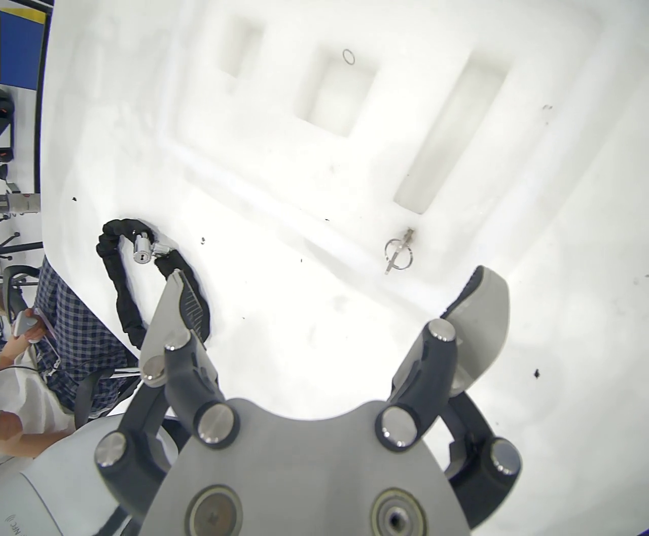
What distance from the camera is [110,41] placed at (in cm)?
28.8

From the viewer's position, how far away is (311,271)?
0.797ft

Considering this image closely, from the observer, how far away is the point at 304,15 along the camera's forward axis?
0.554 feet

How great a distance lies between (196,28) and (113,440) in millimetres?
296

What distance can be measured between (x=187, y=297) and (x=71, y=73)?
510 millimetres

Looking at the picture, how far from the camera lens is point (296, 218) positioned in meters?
0.201

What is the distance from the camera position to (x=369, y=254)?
0.604 feet

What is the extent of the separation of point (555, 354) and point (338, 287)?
180 mm

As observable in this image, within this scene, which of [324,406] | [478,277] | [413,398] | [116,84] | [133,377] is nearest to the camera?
[413,398]

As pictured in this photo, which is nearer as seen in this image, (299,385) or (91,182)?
(299,385)

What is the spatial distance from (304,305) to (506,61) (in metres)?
0.241

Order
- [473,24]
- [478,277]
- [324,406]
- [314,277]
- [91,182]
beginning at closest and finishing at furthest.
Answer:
[478,277] < [473,24] < [314,277] < [324,406] < [91,182]

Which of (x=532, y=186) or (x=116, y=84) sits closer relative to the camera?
(x=532, y=186)

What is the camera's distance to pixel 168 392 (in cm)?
7.1

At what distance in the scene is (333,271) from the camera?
0.233 m

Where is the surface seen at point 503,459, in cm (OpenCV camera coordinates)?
(5.3, 5.9, 6.3)

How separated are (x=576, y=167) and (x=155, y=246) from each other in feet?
1.346

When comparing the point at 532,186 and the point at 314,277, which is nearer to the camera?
the point at 532,186

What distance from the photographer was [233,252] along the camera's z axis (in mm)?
279

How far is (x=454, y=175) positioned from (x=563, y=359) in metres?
0.165

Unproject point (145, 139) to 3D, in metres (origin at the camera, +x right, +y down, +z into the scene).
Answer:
(-0.220, -0.148, 0.299)

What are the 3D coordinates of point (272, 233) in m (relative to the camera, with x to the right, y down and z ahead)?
(-0.048, -0.023, 0.253)

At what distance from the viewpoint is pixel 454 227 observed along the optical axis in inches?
6.10
